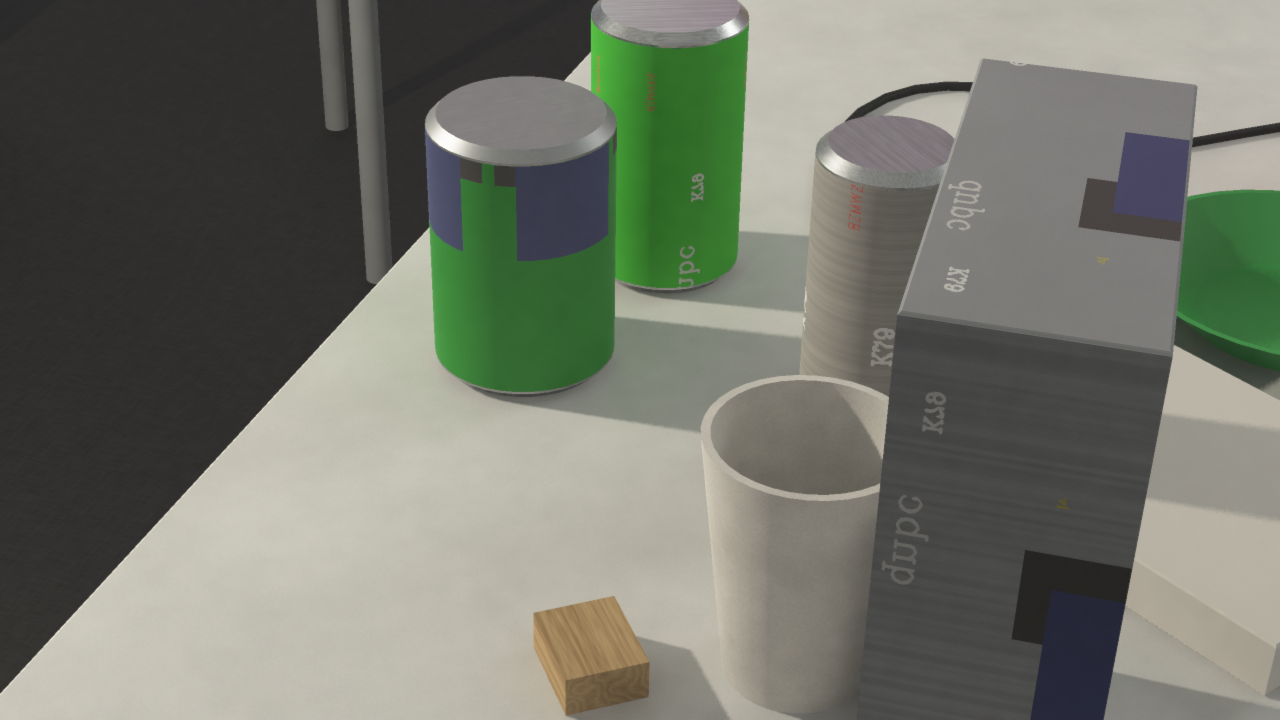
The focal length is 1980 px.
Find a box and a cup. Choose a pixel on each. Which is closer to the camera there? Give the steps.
Box: at (1028, 398), depth ≈ 44.2 cm
Cup: at (793, 540), depth ≈ 59.1 cm
Depths: 44.2 < 59.1
Closer to the camera: box
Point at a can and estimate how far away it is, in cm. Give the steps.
Position in the image: (522, 234)
Edges: (521, 76), (521, 396)
Span in the image = 396 - 76 = 320 px
True span ≈ 12.7 cm
Distance = focal length × true span / span in the image = 1980 × 12.7 / 320 = 78.6 cm
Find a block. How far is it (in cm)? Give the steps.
Position in the image: (591, 655)
Edges: (543, 665), (639, 644)
Span in the image = √((639 - 543)² + (665 - 644)²) = 98 px
True span ≈ 3.2 cm
Distance = focal length × true span / span in the image = 1980 × 3.2 / 98 = 64.7 cm
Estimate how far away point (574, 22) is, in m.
2.698
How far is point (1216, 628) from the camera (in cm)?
65.5
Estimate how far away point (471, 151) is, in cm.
73.6
